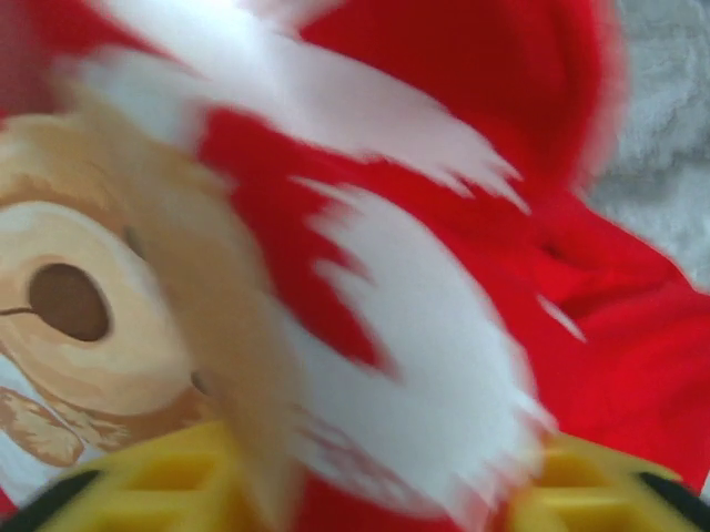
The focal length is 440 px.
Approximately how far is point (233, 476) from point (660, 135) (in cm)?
44.7

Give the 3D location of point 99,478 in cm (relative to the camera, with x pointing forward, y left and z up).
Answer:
(6.3, 3.8, -3.1)

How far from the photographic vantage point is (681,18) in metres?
0.490

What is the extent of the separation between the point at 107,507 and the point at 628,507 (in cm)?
6.9

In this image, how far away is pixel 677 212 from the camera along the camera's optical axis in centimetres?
33.2

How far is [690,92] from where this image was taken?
41.7 cm

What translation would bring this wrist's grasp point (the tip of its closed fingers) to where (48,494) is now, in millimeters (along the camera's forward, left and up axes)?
(-34, 44, 4)

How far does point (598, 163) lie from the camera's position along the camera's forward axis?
352 mm

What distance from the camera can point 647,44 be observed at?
17.89 inches

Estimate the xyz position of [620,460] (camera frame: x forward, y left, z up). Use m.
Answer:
(0.066, -0.040, -0.030)

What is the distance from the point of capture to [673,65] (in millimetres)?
439

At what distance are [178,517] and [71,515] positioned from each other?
1.3 cm

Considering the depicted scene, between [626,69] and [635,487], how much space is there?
487mm

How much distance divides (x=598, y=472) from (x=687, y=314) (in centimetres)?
24.7

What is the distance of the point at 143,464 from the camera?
0.067m

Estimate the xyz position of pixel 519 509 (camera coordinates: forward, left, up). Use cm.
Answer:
(5.6, -2.1, -3.2)

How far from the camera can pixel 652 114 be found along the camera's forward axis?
39.3cm

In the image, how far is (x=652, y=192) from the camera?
0.341 m
